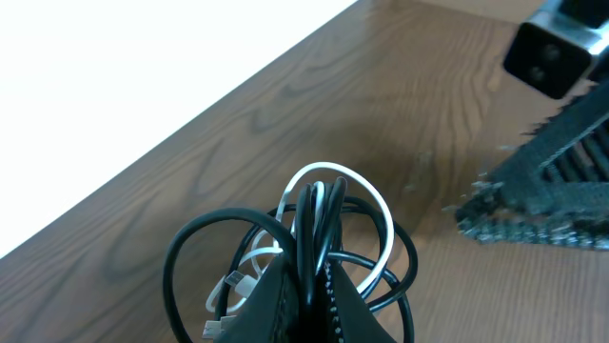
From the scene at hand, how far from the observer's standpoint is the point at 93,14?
28.9 centimetres

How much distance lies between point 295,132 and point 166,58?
18.4 centimetres

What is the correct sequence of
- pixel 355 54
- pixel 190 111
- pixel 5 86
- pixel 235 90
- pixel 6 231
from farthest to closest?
pixel 355 54
pixel 235 90
pixel 190 111
pixel 6 231
pixel 5 86

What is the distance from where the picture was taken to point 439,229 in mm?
329

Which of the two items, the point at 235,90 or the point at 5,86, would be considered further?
the point at 235,90

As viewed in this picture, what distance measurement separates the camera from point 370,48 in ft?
1.899

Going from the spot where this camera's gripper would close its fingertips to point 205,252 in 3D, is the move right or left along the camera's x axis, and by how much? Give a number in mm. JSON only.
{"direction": "left", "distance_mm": 102}

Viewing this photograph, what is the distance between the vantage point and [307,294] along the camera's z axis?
0.073 m

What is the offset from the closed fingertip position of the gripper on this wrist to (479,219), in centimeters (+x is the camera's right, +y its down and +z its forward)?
(9.7, -0.7, 7.7)

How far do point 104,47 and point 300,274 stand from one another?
13.37 inches

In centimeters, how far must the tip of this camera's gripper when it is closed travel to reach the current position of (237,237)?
24.2

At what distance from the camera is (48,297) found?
0.927 ft

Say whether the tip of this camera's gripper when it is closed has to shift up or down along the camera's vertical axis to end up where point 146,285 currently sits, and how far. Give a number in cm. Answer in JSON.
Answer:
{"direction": "down", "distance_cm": 7.4}

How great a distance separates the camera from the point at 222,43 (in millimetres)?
436

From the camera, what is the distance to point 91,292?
0.286 meters

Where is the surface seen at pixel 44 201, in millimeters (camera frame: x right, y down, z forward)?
(-275, 31, 320)

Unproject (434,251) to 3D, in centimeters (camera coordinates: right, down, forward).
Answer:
(13.0, 8.1, 31.4)

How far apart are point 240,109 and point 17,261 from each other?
12.03 inches

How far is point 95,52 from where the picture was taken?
303 mm

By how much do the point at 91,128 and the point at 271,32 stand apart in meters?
0.314

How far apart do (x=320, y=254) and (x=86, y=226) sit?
1.131ft

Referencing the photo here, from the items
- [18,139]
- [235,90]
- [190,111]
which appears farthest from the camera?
[235,90]

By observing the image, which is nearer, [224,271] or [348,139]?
[224,271]

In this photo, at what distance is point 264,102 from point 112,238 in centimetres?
26.9

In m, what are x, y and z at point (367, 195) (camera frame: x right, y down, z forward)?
(0.071, 0.028, 0.357)

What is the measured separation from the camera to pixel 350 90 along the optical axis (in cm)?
49.1
